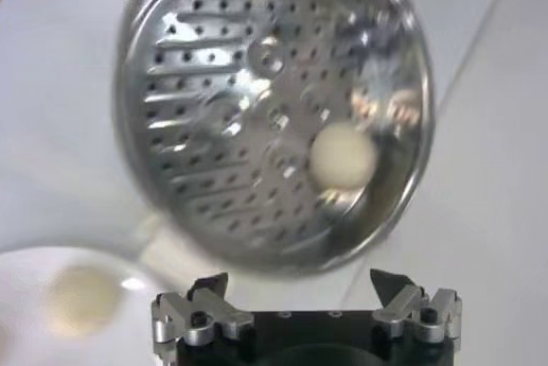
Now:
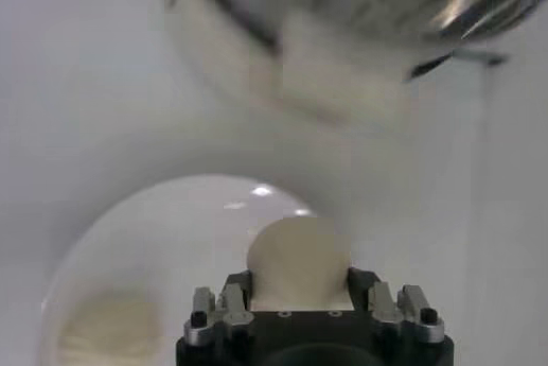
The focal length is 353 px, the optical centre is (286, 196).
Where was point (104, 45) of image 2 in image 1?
[57, 116]
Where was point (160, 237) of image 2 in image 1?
[32, 285]
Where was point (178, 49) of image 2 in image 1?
[120, 140]
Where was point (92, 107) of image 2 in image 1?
[22, 161]
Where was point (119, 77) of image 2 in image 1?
[57, 145]
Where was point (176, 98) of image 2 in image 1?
[100, 177]
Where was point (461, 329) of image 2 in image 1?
out of view
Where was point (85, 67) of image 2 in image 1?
[31, 128]
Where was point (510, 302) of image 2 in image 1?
out of view
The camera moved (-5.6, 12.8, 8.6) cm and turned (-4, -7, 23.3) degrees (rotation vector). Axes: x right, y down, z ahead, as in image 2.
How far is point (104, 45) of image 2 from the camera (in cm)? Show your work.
Match in image 1: (57, 116)
Lens distortion: small
Without the rotation = (57, 116) rotated by (4, 7, -23.3) degrees = (95, 181)
Shift in y = 181 - 45 = 136 px
Pixels from centre = 181 - 196 = -15 px
Depth = (focal length * move down - pixels from centre * move ahead) / shift = (353 * 12.8 - (-15) * 8.6) / 136 = (4518.4 - (-129)) / 136 = 4647.4 / 136 = 34.2 cm
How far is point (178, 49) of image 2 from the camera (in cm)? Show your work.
Match in image 1: (120, 140)
Lens distortion: small
Without the rotation = (120, 140) rotated by (4, 7, -23.3) degrees = (155, 178)
Shift in y = 178 - 49 = 129 px
Pixels from centre = 178 - 196 = -18 px
Depth = (focal length * move down - pixels from centre * move ahead) / shift = (353 * 12.8 - (-18) * 8.6) / 129 = (4518.4 - (-154.8)) / 129 = 4673.2 / 129 = 36.2 cm
